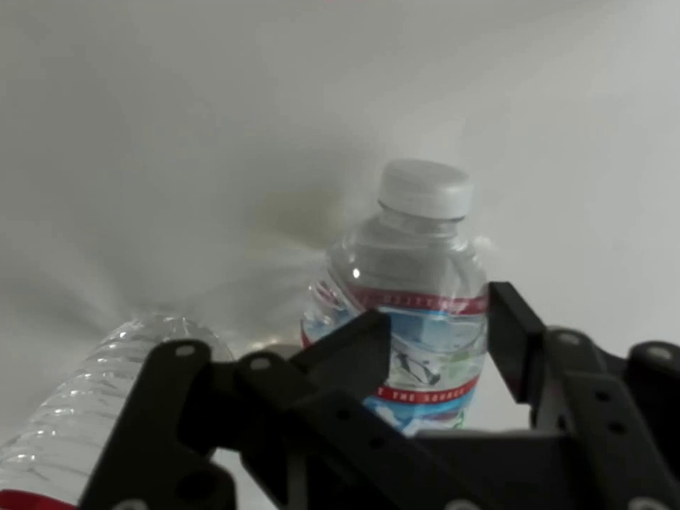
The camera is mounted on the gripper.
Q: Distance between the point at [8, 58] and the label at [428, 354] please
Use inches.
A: 7.0 inches
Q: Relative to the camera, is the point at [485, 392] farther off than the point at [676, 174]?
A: yes
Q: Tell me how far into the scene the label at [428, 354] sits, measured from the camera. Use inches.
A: 6.4 inches
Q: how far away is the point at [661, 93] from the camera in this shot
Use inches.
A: 6.9 inches
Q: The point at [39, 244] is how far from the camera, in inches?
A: 8.4 inches
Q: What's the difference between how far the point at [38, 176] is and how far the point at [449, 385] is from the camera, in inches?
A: 1.3 inches
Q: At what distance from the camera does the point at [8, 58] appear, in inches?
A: 7.2 inches
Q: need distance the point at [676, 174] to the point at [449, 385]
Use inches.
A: 4.4 inches
